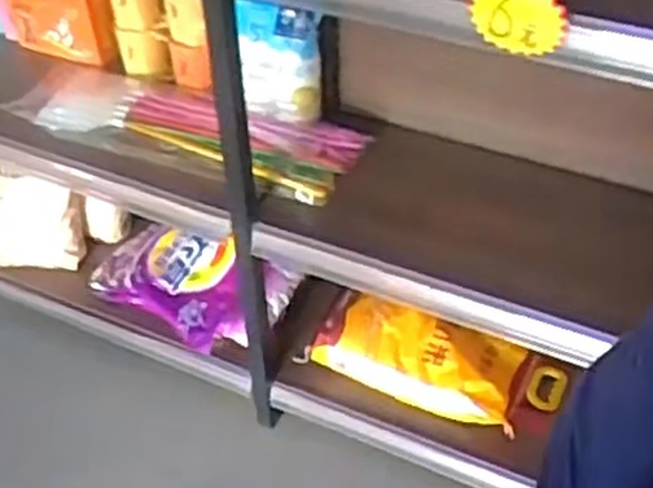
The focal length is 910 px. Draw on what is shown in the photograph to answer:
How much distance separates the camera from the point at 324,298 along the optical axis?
5.048ft

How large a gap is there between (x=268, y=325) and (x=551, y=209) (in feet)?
1.77

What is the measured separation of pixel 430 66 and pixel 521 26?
0.30 m

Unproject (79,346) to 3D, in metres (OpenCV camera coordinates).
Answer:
(-0.444, 0.184, 1.613)

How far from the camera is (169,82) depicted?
1516 millimetres

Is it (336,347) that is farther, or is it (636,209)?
(336,347)

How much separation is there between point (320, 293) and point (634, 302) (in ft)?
1.66

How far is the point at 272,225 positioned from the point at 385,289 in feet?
0.61

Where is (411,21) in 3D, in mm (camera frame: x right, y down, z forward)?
(89, -233, 973)

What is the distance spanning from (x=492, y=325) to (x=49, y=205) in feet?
3.01

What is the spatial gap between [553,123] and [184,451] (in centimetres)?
80.9

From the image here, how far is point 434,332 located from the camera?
1496mm

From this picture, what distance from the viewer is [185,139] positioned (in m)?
1.42

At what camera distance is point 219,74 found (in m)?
1.20

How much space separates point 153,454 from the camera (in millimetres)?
1520

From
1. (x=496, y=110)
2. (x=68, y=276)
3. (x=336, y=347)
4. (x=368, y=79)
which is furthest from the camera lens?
(x=68, y=276)

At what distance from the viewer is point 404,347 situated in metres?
1.50

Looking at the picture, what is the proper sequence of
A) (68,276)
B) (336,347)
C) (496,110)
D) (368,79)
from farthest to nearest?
(68,276) → (336,347) → (368,79) → (496,110)

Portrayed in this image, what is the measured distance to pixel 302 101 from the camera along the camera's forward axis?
56.46 inches

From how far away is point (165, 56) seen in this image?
4.893 feet

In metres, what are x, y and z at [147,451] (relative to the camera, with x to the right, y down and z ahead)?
(-0.306, 0.353, 1.520)

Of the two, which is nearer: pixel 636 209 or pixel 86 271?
pixel 636 209

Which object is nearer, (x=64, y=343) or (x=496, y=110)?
(x=496, y=110)
